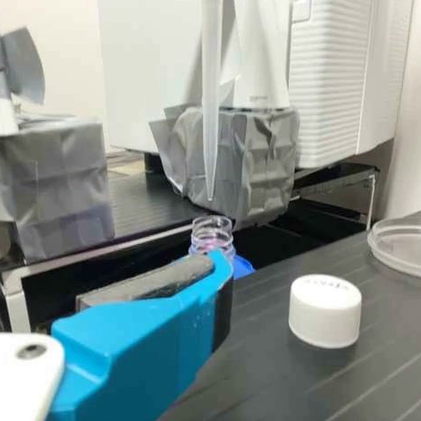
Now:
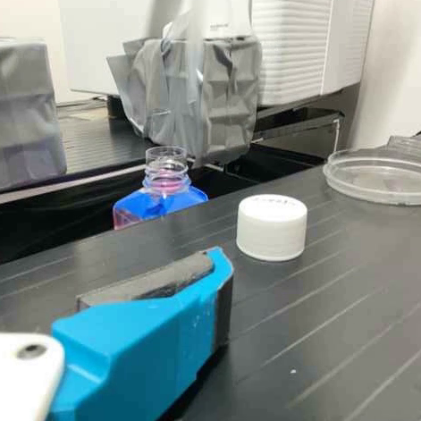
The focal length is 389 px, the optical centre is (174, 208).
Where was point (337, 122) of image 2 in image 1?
[373, 177]
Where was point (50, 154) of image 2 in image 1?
[100, 221]
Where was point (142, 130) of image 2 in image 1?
[181, 189]
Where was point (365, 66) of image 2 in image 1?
[398, 122]
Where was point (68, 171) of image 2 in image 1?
[115, 235]
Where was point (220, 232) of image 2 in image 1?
[270, 310]
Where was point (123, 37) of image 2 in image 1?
[164, 101]
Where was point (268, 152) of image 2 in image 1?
[304, 204]
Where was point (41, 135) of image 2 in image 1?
[93, 204]
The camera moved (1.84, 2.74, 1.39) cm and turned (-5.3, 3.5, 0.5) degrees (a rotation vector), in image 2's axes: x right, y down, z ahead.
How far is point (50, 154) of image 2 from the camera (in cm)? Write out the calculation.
Match in image 1: (100, 221)
Lens distortion: small
With the camera's turn undone = (100, 221) rotated by (5.3, -3.5, -0.5) degrees = (75, 186)
Disparity in y = 186 − 154 = 32 px
Pixels from centre = 186 − 208 = -22 px
Depth = (focal length × move down − pixels from centre × move ahead) / disparity = (389 × 2.74 − (-22) × 1.39) / 32 = (1065.86 − (-30.58)) / 32 = 1096.44 / 32 = 34.3 cm
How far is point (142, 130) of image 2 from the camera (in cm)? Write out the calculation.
Match in image 1: (181, 189)
Lens distortion: small
With the camera's turn undone = (181, 189) rotated by (5.3, -3.5, -0.5) degrees = (157, 153)
Disparity in y = 153 − 130 = 23 px
Pixels from centre = 153 − 208 = -55 px
Depth = (focal length × move down − pixels from centre × move ahead) / disparity = (389 × 2.74 − (-55) × 1.39) / 23 = (1065.86 − (-76.45)) / 23 = 1142.31 / 23 = 49.7 cm
